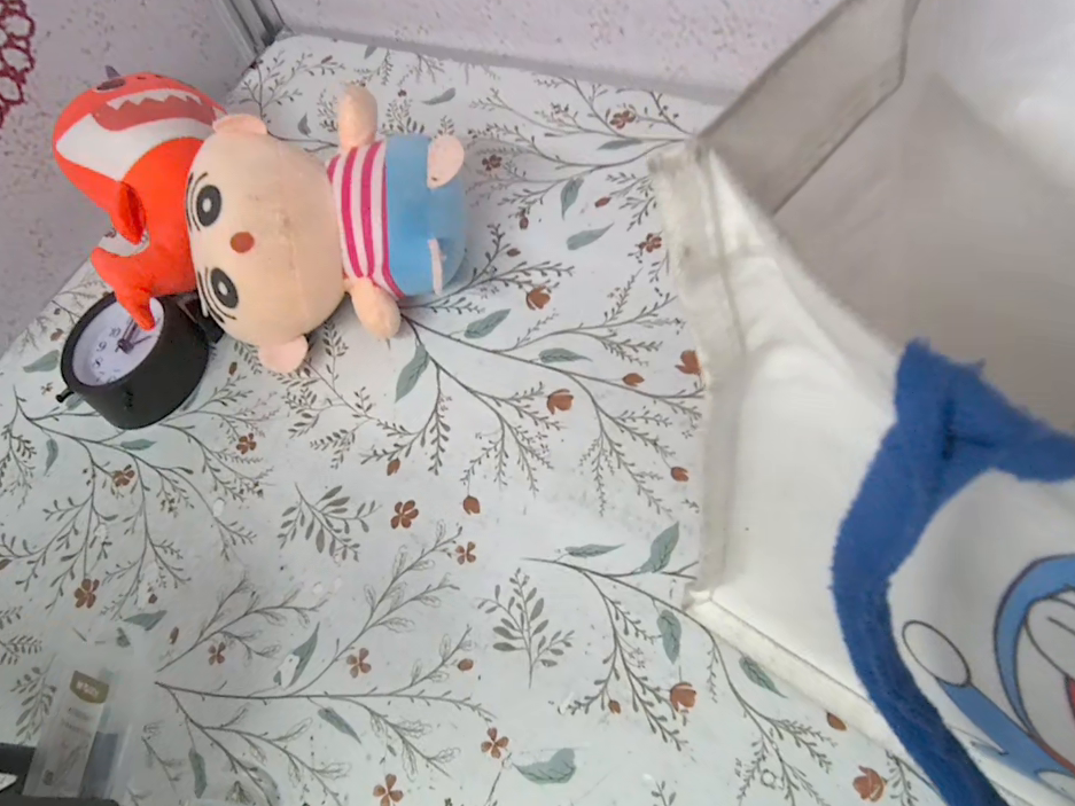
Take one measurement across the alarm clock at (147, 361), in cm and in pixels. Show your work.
Actual span ≈ 9.9 cm
Edges: (60, 358), (204, 364)
Apparent span = √((204 − 60)² + (364 − 358)²) = 144 px
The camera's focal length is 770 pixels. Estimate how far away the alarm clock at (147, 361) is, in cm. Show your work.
Depth = focal length × actual span ÷ apparent span = 770 × 9.9 ÷ 144 = 52.9 cm
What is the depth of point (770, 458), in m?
0.250
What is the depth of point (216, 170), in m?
0.450
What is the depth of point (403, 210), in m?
0.447
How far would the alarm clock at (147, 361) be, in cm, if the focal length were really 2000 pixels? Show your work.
Depth = focal length × actual span ÷ apparent span = 2000 × 9.9 ÷ 144 = 137.5 cm
